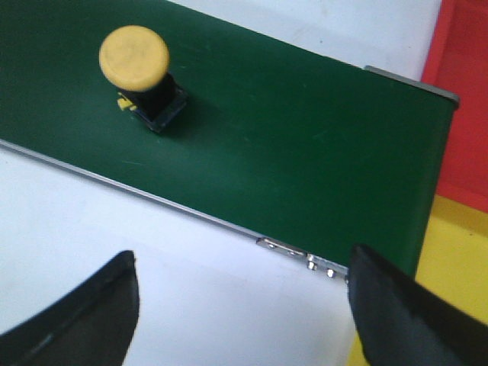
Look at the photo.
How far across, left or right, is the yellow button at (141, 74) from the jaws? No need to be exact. 57 mm to the left
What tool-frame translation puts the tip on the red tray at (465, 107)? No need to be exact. 209 mm to the right, then 4 mm up, then 266 mm forward
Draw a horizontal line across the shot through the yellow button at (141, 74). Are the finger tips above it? no
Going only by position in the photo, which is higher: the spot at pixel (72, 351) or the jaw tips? the jaw tips
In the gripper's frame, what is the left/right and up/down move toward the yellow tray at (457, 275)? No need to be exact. 182 mm to the right, then 125 mm down
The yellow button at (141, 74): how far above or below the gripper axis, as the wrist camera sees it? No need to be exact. 50 mm up
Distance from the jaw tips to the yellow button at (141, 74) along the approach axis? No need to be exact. 108 mm
